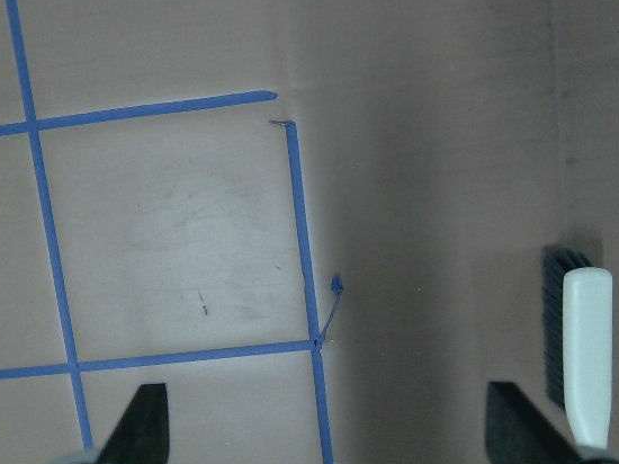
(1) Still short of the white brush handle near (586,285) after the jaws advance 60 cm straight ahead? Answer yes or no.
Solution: no
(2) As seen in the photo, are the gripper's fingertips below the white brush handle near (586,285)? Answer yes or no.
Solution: yes
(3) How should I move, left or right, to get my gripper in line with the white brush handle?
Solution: right
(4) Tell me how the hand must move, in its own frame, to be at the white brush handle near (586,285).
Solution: 22.8 cm to the right, 3.8 cm down and 26.6 cm forward
